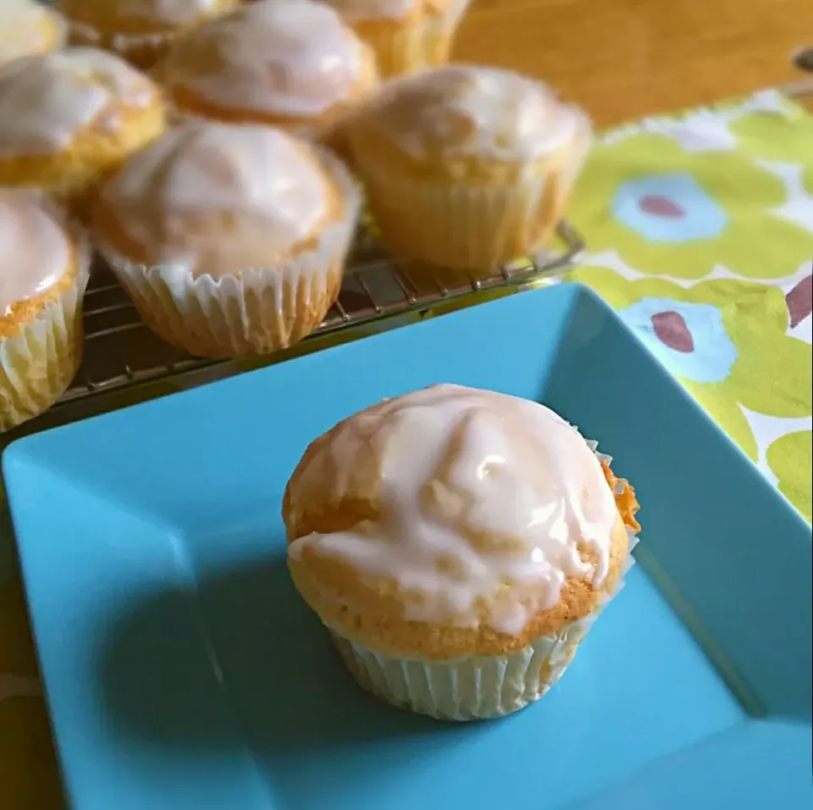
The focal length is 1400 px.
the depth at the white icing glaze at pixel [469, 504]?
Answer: Close to 289 mm.
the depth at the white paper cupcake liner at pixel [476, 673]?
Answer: Close to 293 mm.
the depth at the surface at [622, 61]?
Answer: Close to 544 mm.
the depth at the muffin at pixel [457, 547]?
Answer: Close to 286 mm.
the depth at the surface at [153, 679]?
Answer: Close to 308 mm.
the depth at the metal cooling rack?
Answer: Close to 409 mm.
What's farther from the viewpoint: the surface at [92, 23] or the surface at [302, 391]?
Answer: I'd go with the surface at [92, 23].
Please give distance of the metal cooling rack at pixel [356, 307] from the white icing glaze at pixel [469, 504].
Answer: About 133 mm.
